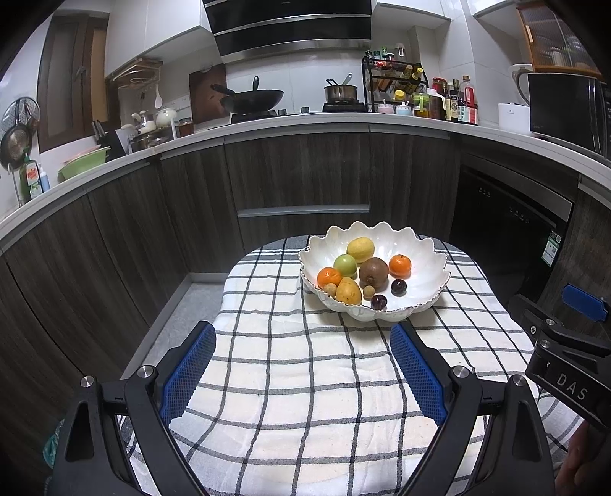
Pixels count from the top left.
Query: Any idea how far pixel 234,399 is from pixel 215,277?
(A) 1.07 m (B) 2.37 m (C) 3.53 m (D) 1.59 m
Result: A
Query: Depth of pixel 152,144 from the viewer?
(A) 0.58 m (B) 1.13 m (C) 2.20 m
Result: B
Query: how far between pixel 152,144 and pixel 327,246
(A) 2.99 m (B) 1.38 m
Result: B
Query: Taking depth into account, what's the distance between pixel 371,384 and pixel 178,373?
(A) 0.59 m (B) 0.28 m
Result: B
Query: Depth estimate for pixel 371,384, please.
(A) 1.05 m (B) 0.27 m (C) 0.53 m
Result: B
